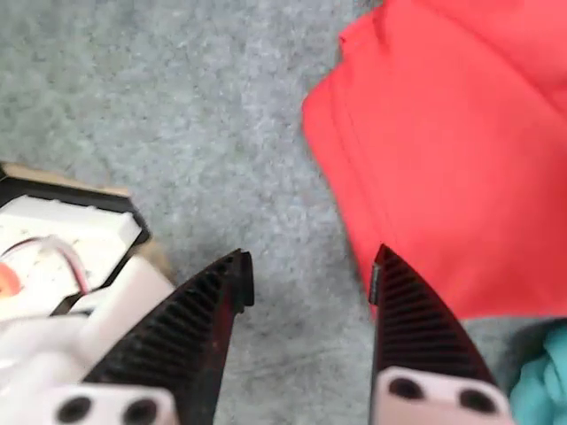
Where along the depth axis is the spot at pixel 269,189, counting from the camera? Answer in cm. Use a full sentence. In this image, the depth of the spot at pixel 269,189 is roughly 15.5cm.
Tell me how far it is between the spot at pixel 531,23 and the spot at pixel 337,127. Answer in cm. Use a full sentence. The 3D distance between the spot at pixel 531,23 and the spot at pixel 337,127 comes to 6.3cm.
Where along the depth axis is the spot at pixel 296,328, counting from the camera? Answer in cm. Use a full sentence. Relative to the camera, the spot at pixel 296,328 sits at a depth of 19.0cm.
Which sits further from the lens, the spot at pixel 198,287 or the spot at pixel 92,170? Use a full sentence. Of the pair the spot at pixel 92,170 and the spot at pixel 198,287, the one farther out is the spot at pixel 92,170.
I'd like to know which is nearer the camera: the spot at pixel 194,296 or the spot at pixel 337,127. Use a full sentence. Looking at the spot at pixel 194,296 and the spot at pixel 337,127, the camera sits closer to the spot at pixel 194,296.
